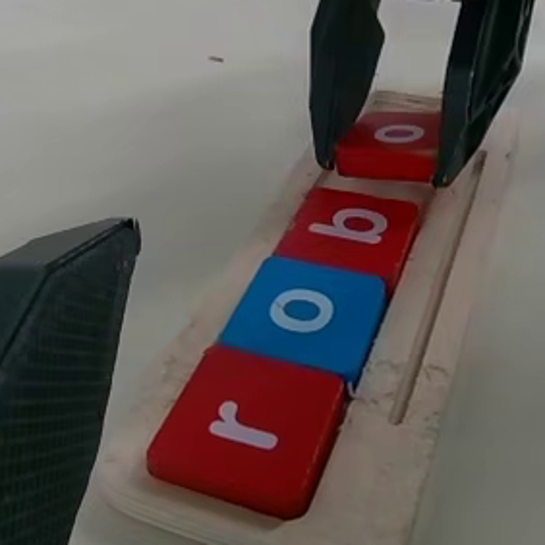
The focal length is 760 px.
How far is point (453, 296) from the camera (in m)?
0.173
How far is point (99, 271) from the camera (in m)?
0.088
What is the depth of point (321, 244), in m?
0.181
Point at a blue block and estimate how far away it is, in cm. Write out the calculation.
Pixel: (302, 314)
Edge pixels: (245, 293), (376, 334)
Size in the image = √((376 − 245)² + (334 − 293)²) = 137 px
True size ≈ 3.0 cm
Depth = focal length × true size ÷ size in the image = 760 × 3.0 ÷ 137 = 16.6 cm
